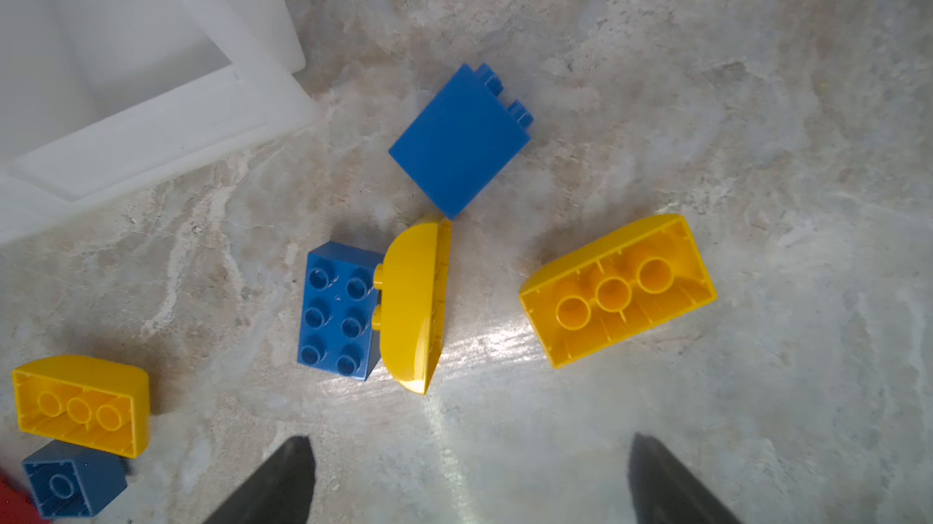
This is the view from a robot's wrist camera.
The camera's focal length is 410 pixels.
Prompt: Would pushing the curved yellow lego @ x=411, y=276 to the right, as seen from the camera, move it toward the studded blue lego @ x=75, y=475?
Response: No

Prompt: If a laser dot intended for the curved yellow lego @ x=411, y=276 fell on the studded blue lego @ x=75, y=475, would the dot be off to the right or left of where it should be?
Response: Left

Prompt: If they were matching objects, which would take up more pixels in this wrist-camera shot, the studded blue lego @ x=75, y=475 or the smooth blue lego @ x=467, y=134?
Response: The smooth blue lego

